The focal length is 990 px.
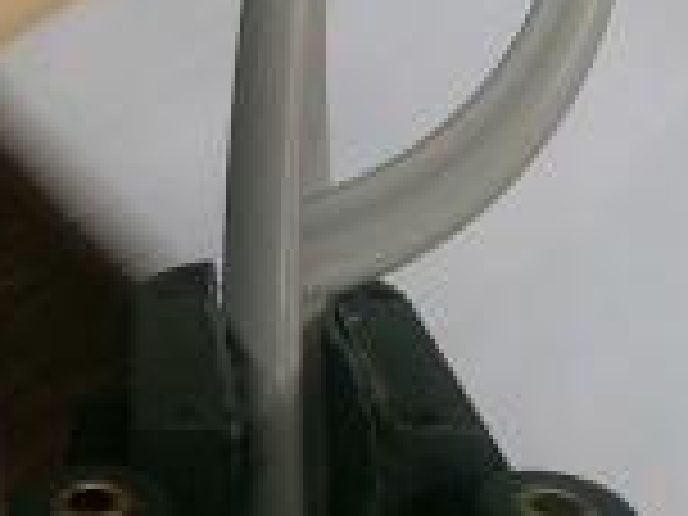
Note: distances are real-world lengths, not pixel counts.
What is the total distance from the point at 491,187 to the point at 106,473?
69 mm

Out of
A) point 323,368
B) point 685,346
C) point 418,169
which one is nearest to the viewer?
point 323,368

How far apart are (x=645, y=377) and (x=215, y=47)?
0.201m

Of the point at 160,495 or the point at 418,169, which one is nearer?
the point at 160,495

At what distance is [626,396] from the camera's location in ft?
1.090

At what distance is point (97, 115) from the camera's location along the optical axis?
37.4 cm

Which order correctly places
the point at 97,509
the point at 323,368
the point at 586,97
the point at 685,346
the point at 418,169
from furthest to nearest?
the point at 586,97
the point at 685,346
the point at 418,169
the point at 323,368
the point at 97,509

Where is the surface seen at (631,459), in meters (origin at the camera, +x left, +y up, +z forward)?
(-0.087, -0.063, 0.322)

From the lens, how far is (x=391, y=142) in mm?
375

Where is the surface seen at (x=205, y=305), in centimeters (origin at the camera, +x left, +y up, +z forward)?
(1.5, -0.5, 10.2)

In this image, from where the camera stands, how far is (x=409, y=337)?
0.097m

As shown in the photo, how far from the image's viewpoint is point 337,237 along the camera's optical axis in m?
0.111

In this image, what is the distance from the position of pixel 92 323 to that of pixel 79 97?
0.346ft

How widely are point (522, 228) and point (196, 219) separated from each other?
0.115m

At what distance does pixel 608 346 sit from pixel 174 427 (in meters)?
0.281

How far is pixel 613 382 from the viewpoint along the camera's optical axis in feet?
1.096

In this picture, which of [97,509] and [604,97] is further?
[604,97]

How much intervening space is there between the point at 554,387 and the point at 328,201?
23.3 cm

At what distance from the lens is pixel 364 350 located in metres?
0.093

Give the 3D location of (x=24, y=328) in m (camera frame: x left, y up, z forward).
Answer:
(0.106, -0.023, 0.315)

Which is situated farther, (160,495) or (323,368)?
(323,368)

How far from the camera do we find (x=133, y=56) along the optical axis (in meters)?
0.389

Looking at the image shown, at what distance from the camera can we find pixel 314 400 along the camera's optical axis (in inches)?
3.85
